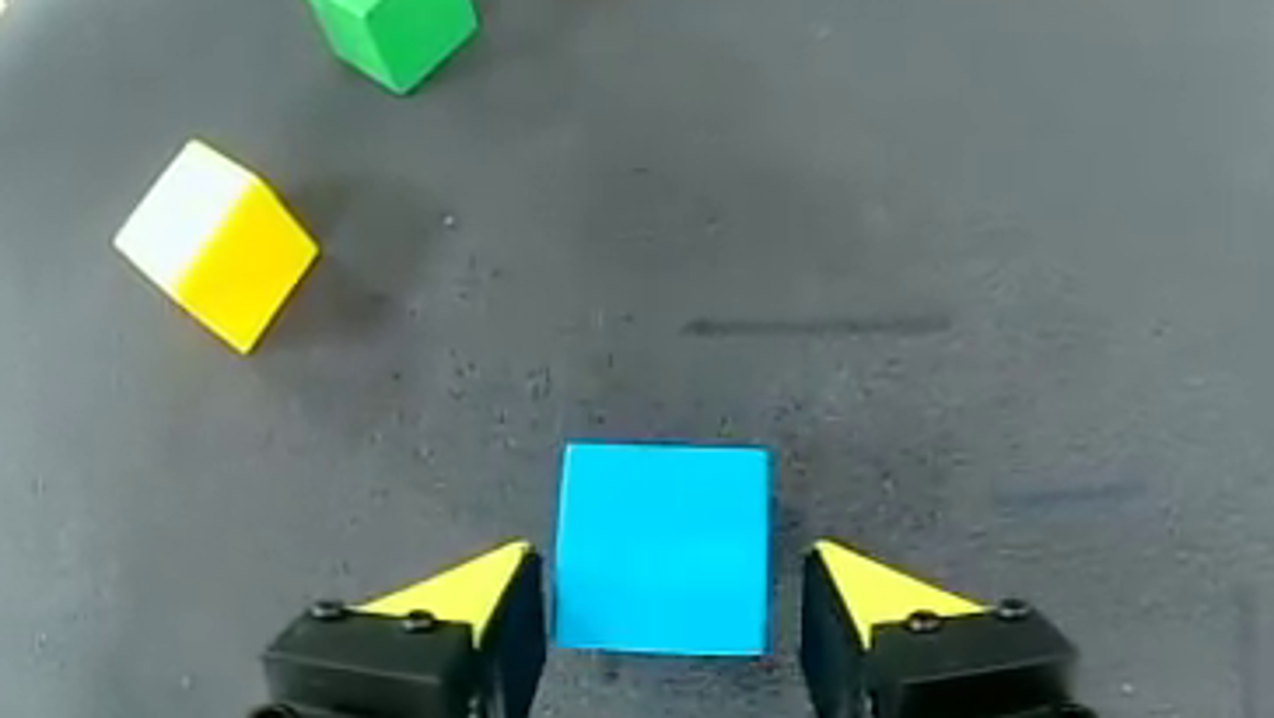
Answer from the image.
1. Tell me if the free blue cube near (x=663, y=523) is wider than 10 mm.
Yes.
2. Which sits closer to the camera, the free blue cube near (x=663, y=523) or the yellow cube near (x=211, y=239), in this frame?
free blue cube
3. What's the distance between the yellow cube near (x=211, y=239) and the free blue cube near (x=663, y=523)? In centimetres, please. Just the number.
10.3
